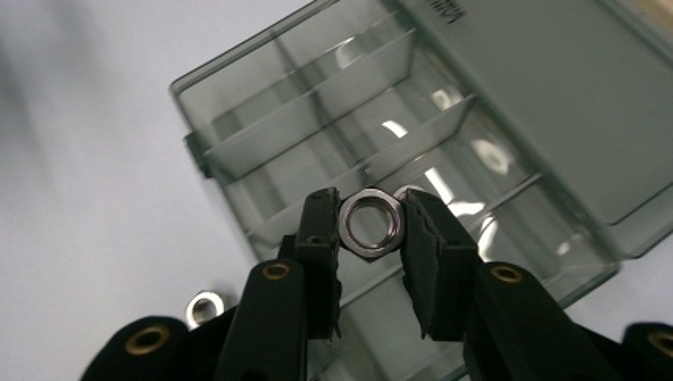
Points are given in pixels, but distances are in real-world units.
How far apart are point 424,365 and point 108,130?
0.809 ft

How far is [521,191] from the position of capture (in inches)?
6.83

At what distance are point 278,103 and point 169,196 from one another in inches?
3.55

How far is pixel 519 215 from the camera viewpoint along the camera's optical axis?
0.185 meters

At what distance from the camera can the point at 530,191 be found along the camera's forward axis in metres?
0.187

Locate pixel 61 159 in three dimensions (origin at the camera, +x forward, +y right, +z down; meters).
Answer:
(0.234, -0.188, -0.021)

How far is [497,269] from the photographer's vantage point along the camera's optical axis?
0.069m

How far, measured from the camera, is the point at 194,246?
0.204 meters

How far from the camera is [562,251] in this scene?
0.580 ft

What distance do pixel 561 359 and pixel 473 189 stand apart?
0.153 m

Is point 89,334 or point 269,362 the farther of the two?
point 89,334

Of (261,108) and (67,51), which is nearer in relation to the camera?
(261,108)

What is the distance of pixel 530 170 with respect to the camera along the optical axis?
7.44 inches

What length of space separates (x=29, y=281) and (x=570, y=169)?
32.3cm

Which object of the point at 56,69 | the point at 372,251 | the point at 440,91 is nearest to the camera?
the point at 372,251

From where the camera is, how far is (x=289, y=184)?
8.14 inches

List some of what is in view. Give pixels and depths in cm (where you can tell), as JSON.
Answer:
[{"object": "lid", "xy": [556, 103], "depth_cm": 19.5}, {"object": "steel nut", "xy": [372, 223]}, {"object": "open grey box", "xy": [373, 157], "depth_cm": 16.5}]

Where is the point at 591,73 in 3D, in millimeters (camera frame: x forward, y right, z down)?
(197, 147, -67)
